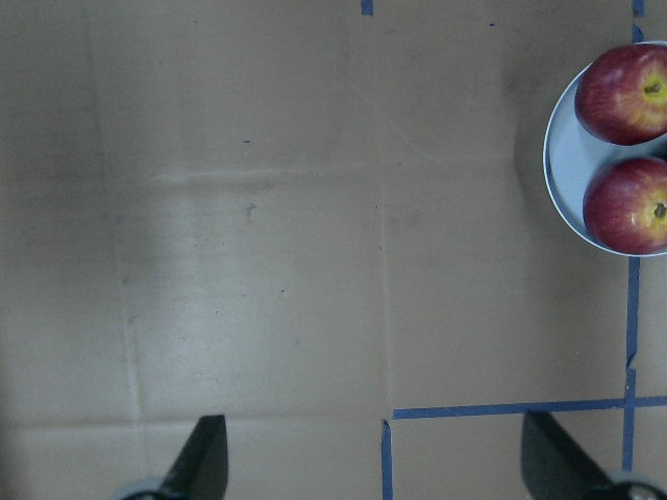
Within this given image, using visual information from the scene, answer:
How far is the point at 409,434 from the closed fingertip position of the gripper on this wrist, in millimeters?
345

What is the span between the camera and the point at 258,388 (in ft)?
1.548

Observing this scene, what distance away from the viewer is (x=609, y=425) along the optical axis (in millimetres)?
473

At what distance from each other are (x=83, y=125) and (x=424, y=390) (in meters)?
0.404

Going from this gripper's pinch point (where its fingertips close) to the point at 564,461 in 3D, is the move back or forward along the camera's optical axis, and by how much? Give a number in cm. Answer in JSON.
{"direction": "back", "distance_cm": 4.2}

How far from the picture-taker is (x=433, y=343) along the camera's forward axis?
1.523ft

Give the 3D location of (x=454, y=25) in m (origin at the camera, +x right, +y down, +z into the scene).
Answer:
(0.106, -0.199, 0.425)

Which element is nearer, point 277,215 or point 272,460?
point 277,215

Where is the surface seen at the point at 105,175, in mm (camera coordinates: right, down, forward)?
(-211, -70, 446)

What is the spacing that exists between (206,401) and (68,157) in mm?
264

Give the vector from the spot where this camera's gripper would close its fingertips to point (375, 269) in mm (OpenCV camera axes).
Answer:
(26, -41, 295)

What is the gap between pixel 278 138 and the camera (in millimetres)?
440

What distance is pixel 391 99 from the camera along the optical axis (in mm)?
434

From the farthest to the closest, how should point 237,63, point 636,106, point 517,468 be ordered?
point 517,468, point 237,63, point 636,106

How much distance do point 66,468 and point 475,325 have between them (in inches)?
16.92

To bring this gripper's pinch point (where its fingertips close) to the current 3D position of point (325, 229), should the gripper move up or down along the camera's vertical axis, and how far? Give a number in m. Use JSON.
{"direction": "up", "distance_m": 0.078}

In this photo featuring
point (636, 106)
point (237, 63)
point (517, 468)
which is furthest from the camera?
point (517, 468)

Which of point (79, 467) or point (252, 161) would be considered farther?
point (79, 467)

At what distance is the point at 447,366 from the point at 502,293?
0.088m

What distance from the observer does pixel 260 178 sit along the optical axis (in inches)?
17.53

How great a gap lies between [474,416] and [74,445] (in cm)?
39.7

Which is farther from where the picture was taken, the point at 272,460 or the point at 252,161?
the point at 272,460

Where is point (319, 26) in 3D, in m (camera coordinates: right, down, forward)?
(-0.014, -0.199, 0.427)

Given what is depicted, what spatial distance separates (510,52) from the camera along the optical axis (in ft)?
1.401

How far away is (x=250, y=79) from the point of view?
1.422 ft

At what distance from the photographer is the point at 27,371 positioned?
0.470 m

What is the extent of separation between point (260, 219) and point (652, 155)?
0.355m
